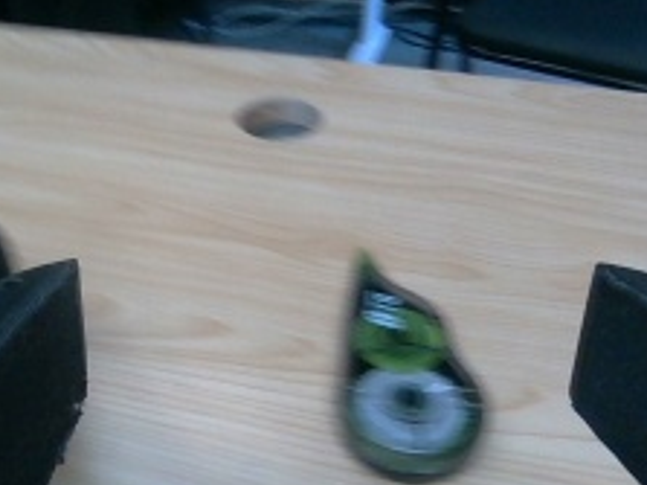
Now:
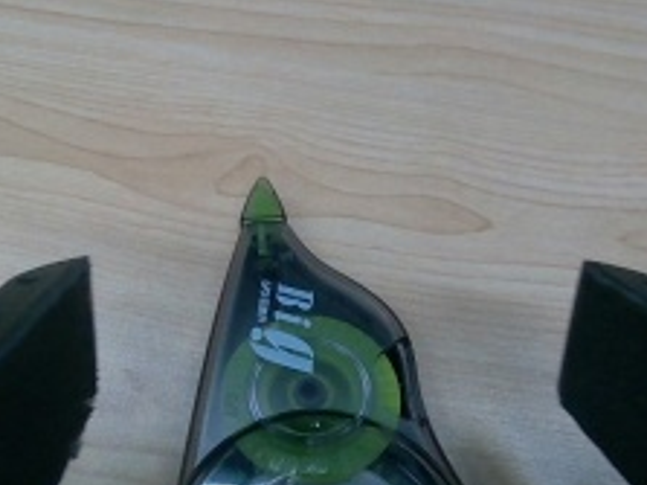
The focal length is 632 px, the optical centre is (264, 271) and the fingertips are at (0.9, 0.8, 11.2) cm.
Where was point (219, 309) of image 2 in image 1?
[347, 307]
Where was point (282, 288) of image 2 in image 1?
[382, 295]
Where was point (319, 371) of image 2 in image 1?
[409, 328]
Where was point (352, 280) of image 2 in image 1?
[418, 295]
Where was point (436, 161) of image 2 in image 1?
[452, 245]
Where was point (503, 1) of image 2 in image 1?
[487, 162]
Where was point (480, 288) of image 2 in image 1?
[484, 306]
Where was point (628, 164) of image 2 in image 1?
[562, 248]
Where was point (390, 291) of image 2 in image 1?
[437, 304]
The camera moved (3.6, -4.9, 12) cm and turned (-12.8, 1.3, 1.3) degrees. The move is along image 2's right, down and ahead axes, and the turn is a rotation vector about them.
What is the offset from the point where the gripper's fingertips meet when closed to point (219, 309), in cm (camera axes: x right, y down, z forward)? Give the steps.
Same point in image 1: (347, 307)
Lens distortion: small
Without the rotation = (347, 307) rotated by (12.8, -1.3, -1.3) degrees = (333, 163)
Parallax in y = 163 - 309 = -146 px
Pixels from centre = 163 - 271 = -108 px
Depth = (focal length · move down - pixels from centre · move ahead) / parallax = (632 · (-4.9) - (-108) · 12) / (-146) = (-3096.8 - (-1296)) / (-146) = -1800.8 / (-146) = 12.3 cm
Right of the camera = (x - centre x) · depth / focal length = (219 - 264) · 12.3 / 632 = -0.9 cm
Down from the camera = (y - centre y) · depth / focal length = (309 - 271) · 12.3 / 632 = 0.7 cm
Offset = (right, down, depth) - fingertips = (-0.9, 0.7, 12.3) - (0.9, 0.8, 11.2) = (-1.8, -0.1, 1.1) cm
Would closing now pinch that exact spot? maybe
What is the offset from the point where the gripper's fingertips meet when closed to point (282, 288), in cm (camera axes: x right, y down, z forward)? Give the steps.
Same point in image 1: (382, 295)
Lens distortion: small
Without the rotation = (382, 295) rotated by (12.8, -1.3, -1.3) degrees = (368, 150)
Parallax in y = 150 - 288 = -138 px
Pixels from centre = 150 - 271 = -121 px
Depth = (focal length · move down - pixels from centre · move ahead) / parallax = (632 · (-4.9) - (-121) · 12) / (-138) = (-3096.8 - (-1452)) / (-138) = -1644.8 / (-138) = 11.9 cm
Right of the camera = (x - centre x) · depth / focal length = (282 - 264) · 11.9 / 632 = 0.3 cm
Down from the camera = (y - centre y) · depth / focal length = (288 - 271) · 11.9 / 632 = 0.3 cm
Offset = (right, down, depth) - fingertips = (0.3, 0.3, 11.9) - (0.9, 0.8, 11.2) = (-0.6, -0.5, 0.7) cm
Would closing now pinch that exact spot? maybe
